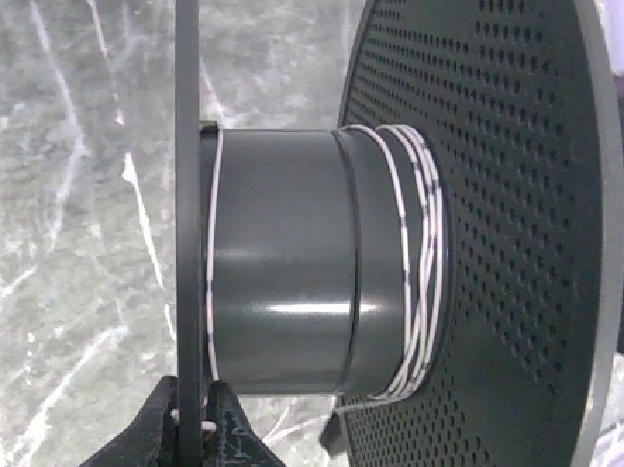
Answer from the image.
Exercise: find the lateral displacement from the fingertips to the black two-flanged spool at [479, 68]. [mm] 64 right
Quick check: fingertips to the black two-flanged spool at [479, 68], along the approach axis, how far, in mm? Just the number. 53
